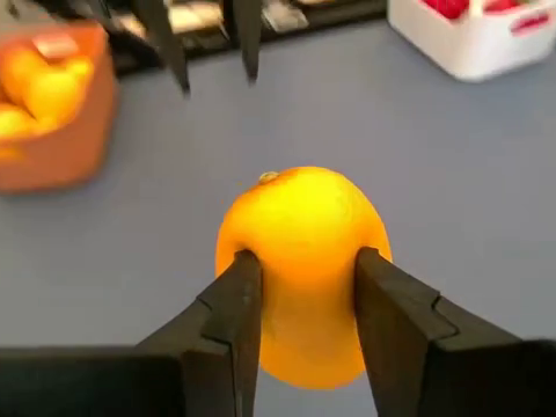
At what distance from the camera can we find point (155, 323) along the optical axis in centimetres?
28.0

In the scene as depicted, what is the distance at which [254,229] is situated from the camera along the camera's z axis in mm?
105

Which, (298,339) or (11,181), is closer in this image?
(298,339)

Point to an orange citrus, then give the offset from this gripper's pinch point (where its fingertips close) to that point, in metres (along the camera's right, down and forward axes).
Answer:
[302,269], offset (0.001, -0.002, -0.010)

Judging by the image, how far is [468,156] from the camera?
37.0 centimetres

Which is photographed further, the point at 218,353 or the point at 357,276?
the point at 357,276

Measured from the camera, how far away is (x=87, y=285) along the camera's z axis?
0.304 metres

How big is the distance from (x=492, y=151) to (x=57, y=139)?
1.336 ft

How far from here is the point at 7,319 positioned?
28.8 centimetres

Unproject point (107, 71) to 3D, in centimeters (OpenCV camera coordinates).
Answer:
(-19.9, -15.9, 42.6)

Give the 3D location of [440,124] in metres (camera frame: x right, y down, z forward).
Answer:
(0.171, -0.088, 0.404)

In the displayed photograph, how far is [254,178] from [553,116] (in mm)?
315

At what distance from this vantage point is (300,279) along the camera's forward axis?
10.1cm

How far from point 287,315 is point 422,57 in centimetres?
47.9

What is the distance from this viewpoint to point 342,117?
0.422 metres

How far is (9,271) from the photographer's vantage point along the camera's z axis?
0.317 m

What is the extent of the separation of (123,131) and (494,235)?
15.45 inches

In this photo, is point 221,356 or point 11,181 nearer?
point 221,356
